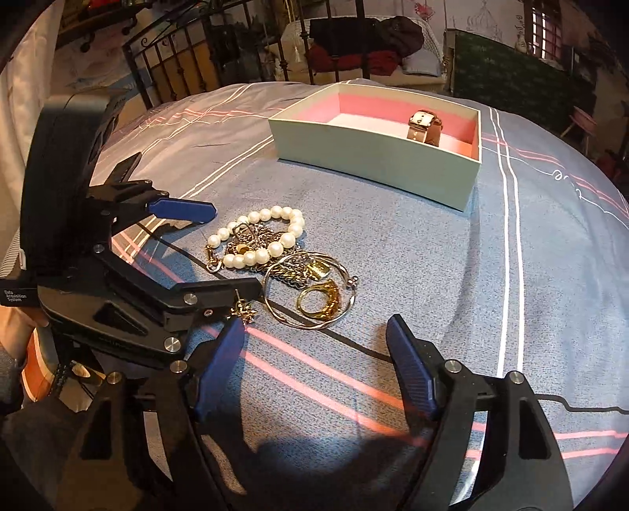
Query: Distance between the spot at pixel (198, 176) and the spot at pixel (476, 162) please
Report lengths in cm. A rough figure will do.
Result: Best guess: 29 centimetres.
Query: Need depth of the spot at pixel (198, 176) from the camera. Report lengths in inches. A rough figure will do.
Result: It's about 10 inches away.
